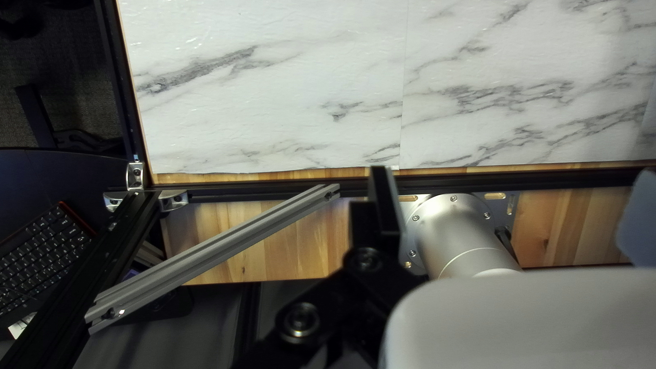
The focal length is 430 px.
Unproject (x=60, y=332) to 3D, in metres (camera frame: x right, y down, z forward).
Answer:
(-0.188, 0.104, 0.309)

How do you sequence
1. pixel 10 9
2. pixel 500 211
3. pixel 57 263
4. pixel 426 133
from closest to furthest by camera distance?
pixel 426 133, pixel 500 211, pixel 57 263, pixel 10 9

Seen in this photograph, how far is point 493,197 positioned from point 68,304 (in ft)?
1.605

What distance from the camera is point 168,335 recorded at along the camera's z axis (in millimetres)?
974

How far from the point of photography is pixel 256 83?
0.492m

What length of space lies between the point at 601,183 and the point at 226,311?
2.702 ft

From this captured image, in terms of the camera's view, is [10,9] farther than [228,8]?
Yes

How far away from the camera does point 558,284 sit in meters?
0.075

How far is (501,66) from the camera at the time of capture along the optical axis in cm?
50.1

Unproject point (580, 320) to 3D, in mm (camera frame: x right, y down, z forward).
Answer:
(40, 21, 68)

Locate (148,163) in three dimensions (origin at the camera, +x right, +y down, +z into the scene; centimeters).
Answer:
(-21.8, -2.6, 52.9)

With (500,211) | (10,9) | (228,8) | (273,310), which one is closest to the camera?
(228,8)

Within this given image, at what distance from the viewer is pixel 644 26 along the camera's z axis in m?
0.491

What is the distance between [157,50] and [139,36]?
2.2cm

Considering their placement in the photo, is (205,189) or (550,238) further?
(550,238)

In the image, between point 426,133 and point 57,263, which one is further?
point 57,263

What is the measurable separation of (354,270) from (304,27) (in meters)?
0.417

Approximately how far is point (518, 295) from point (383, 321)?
0.028 metres

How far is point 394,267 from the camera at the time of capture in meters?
0.101

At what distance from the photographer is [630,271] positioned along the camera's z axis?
78 millimetres

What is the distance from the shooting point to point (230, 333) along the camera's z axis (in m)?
0.996

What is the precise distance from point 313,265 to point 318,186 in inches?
5.46

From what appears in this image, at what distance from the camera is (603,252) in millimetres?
629
